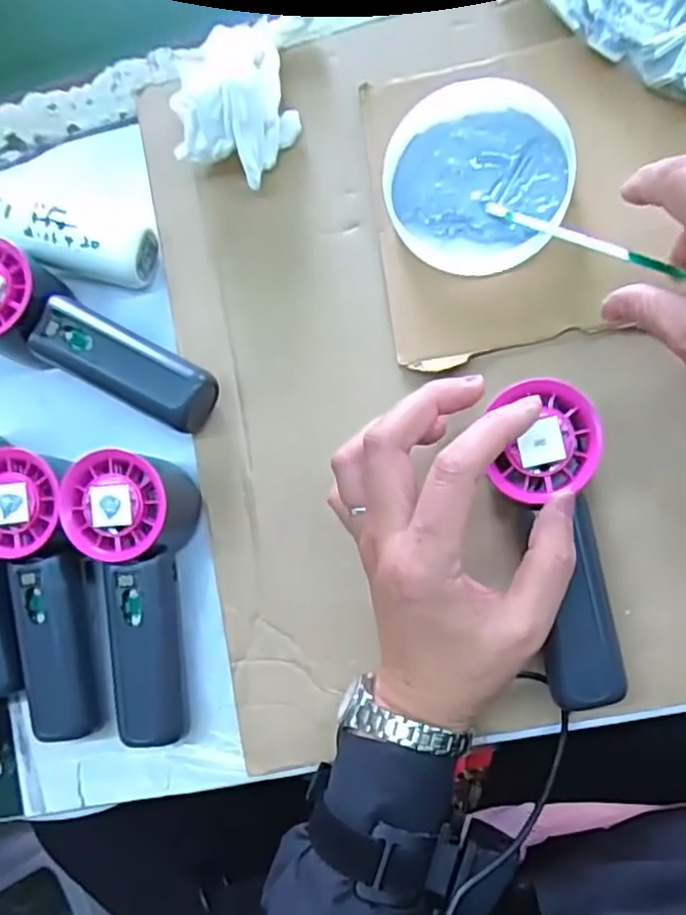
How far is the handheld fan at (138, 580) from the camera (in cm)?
36.6
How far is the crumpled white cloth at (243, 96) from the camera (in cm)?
38.1
